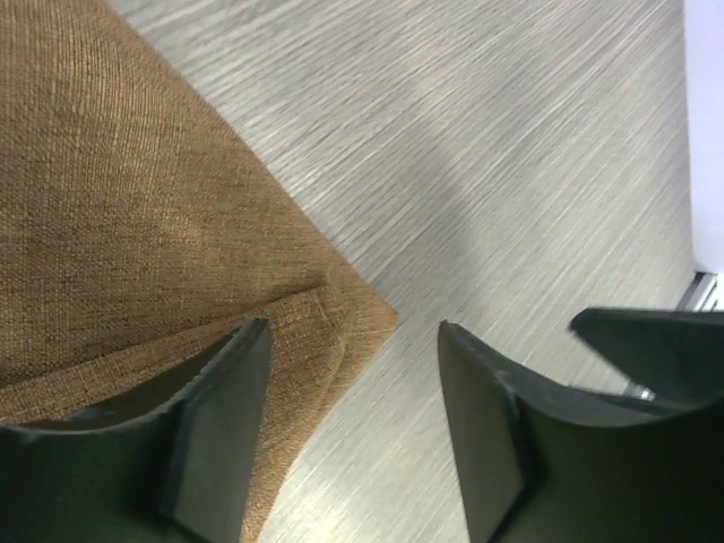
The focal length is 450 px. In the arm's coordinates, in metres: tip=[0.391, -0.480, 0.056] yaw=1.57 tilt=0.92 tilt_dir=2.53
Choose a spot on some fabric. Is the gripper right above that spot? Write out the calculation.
Fabric: at (137, 204)
Going straight down, the gripper lands at: (325, 317)
Offset right in the image ≈ -0.059 m
Offset up in the image ≈ 0.042 m
Image right, in the arm's axes = (cos(yaw), sin(yaw)) = (cos(1.57), sin(1.57)) = (0.001, 1.000)
Image up, in the arm's axes = (-sin(yaw), cos(yaw)) = (-1.000, 0.001)
Move = offset right × image right + offset up × image up = -0.059 × (0.001, 1.000) + 0.042 × (-1.000, 0.001) = (-0.042, -0.059) m
Target = tip + move = (0.391, -0.480) + (-0.042, -0.059) = (0.349, -0.539) m
Length of the move = √((-0.042)² + (-0.059)²) = 0.072 m
Lined up (within 0.02 m)? 0.072 ≥ 0.02, so no
